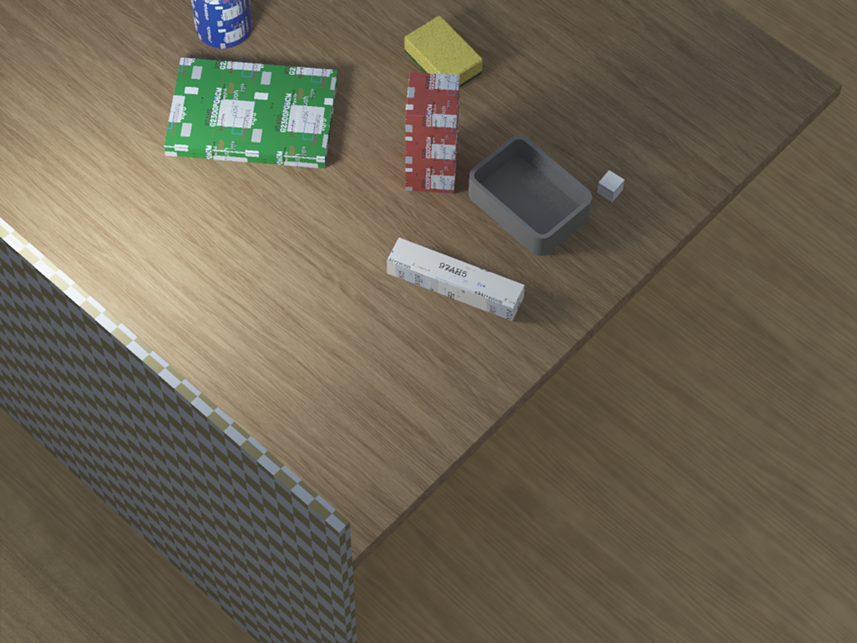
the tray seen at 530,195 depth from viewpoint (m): 3.1
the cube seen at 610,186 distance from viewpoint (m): 3.0
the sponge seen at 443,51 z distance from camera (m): 3.2
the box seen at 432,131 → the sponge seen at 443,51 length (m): 0.3
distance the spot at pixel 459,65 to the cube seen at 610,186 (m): 0.3
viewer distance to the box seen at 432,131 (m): 2.9
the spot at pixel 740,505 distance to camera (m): 3.5
